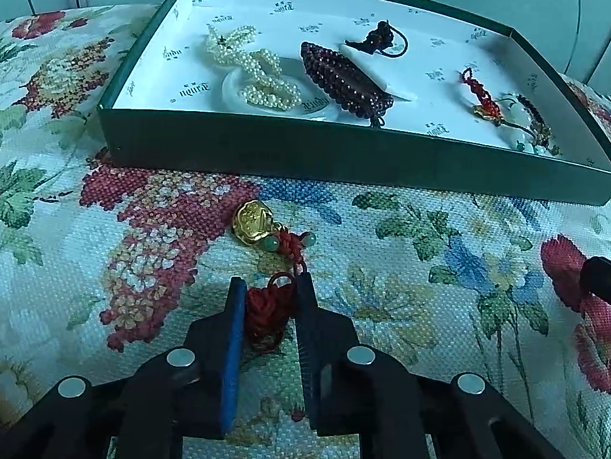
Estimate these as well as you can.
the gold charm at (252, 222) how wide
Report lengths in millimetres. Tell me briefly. It measures about 18 millimeters.
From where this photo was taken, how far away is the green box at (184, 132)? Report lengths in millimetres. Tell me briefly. Maybe 145 millimeters.
